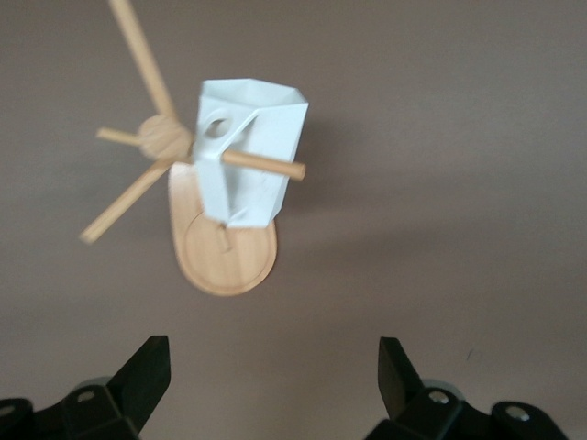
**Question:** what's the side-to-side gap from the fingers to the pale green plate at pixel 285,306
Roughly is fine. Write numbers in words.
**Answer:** Not in the image.

**Question:** Find the rack and give the pixel.
**Answer:** 224,256

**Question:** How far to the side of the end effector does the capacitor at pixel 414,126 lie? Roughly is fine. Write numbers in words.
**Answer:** Not visible.

